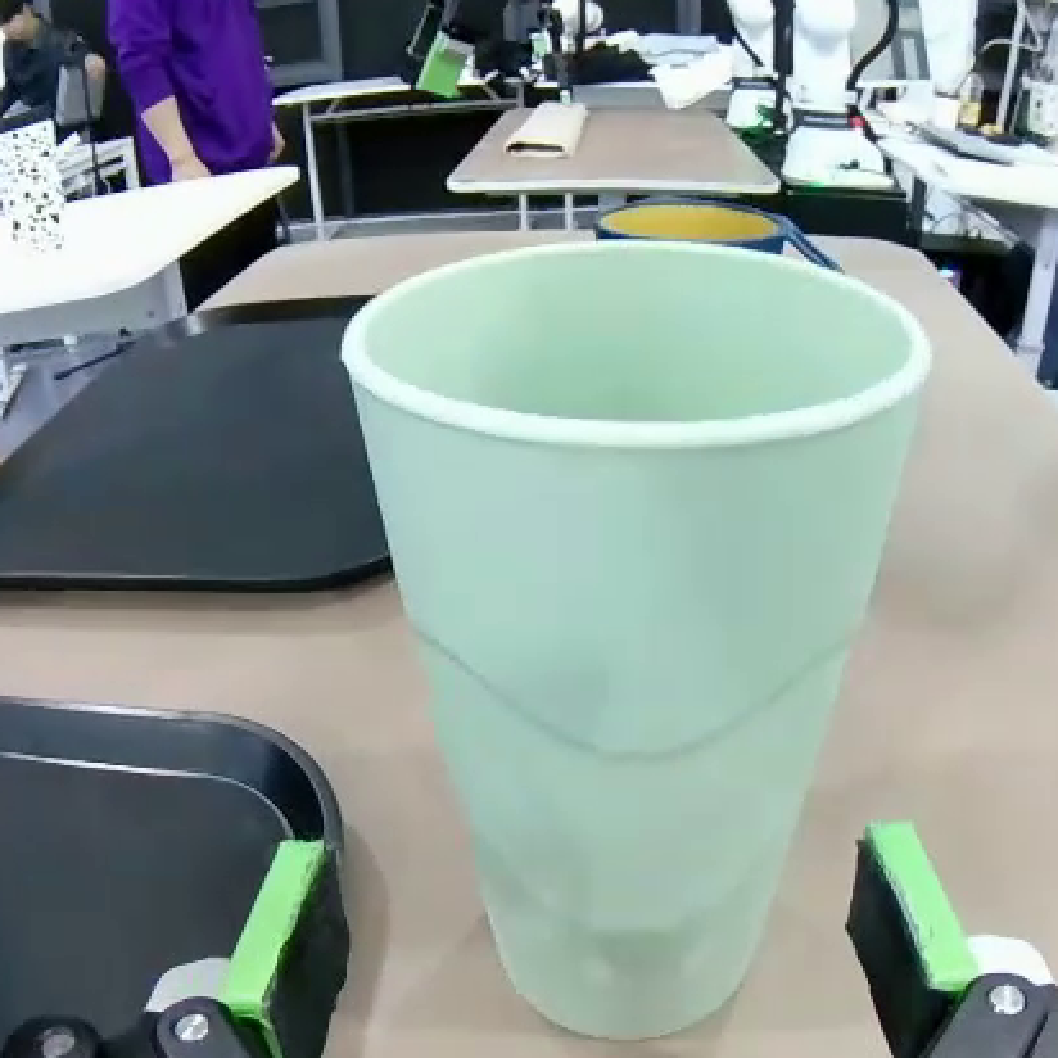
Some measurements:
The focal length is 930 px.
If the rule is 'grab the pale mint-green tumbler at pixel (635, 442) unless it is farther from the camera than the blue cup at pixel (663, 216)', should the pale mint-green tumbler at pixel (635, 442) be grabbed?
Answer:
yes
A scan reads the image's pixels row by row starting from the top. Which does it reach first, the pale mint-green tumbler at pixel (635, 442) or the blue cup at pixel (663, 216)?
Answer:
the blue cup
